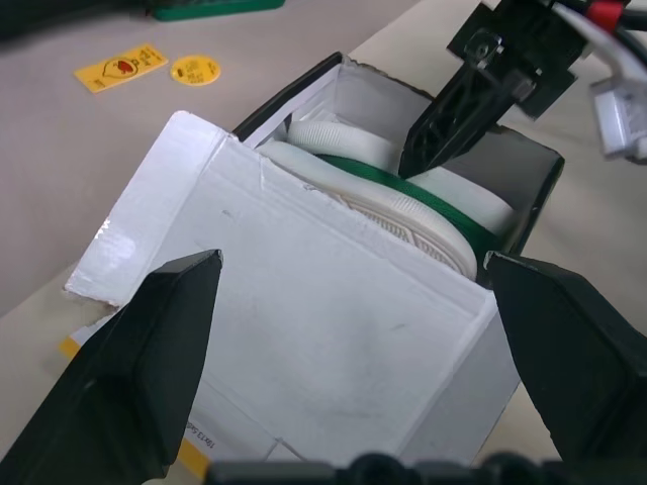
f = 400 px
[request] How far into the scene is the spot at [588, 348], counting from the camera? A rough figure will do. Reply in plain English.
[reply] The depth is 65 millimeters.
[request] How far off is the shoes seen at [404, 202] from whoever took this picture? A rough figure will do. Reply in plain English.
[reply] Approximately 206 millimeters.
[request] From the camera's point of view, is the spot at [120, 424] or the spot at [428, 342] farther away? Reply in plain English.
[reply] The spot at [428, 342] is further.
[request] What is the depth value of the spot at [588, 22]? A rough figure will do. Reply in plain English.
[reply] About 165 millimeters.
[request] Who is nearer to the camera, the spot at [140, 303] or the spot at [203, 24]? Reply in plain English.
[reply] the spot at [140, 303]
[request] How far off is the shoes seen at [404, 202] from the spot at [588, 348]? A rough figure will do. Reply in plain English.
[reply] Looks like 146 millimeters.
